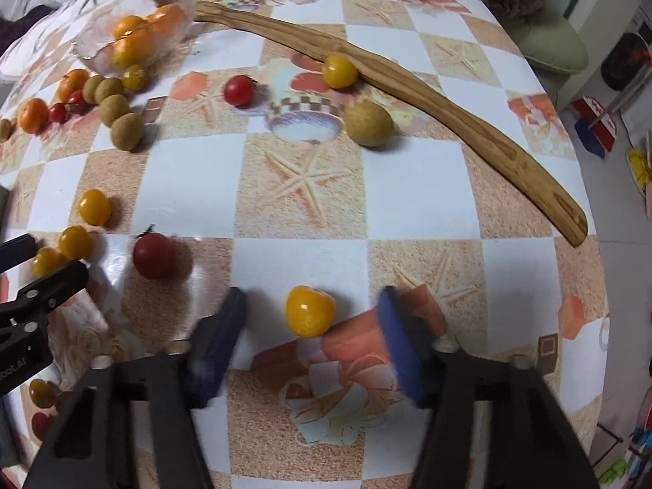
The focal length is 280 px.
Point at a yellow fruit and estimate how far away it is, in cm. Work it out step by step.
Location: (308, 306)
Edges: (285, 305), (332, 321)
Size in pixels = sqrt((332 - 285)**2 + (321 - 305)**2) = 50 px
Physical size ~ 2.0 cm
Depth = focal length * physical size / size in pixels = 280 * 2.0 / 50 = 11.2 cm
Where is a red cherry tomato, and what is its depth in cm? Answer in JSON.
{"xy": [238, 91], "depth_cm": 15.0}
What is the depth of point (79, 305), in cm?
12.1
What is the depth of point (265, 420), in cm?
10.6
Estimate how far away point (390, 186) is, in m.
0.143
